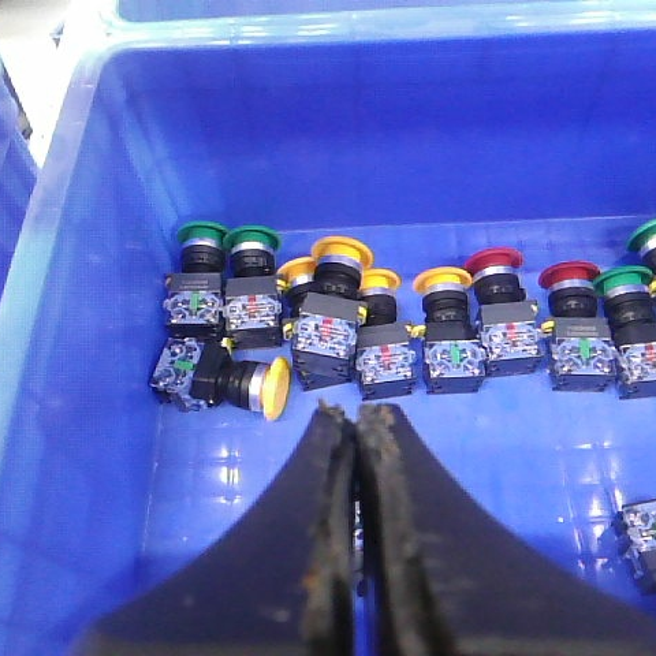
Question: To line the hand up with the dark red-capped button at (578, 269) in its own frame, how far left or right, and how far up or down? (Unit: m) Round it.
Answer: 0.15 m to the right / 0.06 m down.

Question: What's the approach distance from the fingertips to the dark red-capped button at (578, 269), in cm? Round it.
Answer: 30 cm.

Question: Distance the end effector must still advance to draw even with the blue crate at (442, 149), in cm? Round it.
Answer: 33 cm.

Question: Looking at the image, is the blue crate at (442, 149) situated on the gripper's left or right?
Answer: Right.

